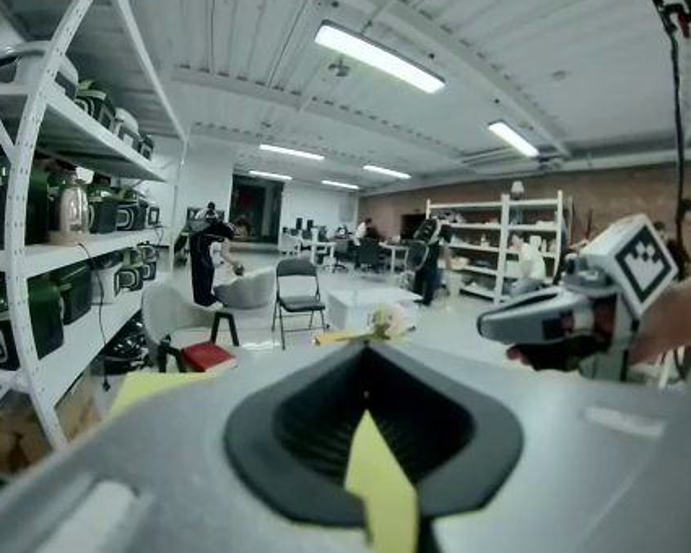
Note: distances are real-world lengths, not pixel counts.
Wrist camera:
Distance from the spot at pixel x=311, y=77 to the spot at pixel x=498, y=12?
2.06 m
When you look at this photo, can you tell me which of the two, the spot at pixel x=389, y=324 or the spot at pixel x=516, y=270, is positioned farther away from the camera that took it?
The spot at pixel x=516, y=270
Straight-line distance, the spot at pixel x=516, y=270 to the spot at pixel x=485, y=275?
0.81 m
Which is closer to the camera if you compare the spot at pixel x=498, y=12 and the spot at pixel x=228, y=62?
The spot at pixel x=498, y=12
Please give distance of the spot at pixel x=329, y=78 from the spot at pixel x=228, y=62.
1.28 m
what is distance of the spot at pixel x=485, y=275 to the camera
4.40 m
